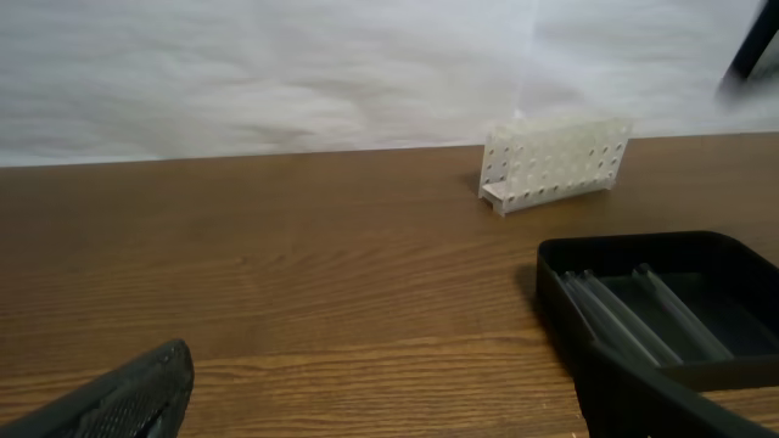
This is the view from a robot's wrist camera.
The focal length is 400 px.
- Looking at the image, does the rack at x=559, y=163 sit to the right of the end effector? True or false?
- True
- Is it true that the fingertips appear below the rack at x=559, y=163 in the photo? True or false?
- True
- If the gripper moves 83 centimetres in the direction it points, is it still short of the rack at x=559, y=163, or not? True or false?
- False
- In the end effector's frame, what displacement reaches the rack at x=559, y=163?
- Right: 19.1 centimetres, then down: 6.6 centimetres, then forward: 36.3 centimetres
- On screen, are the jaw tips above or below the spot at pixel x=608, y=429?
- Above
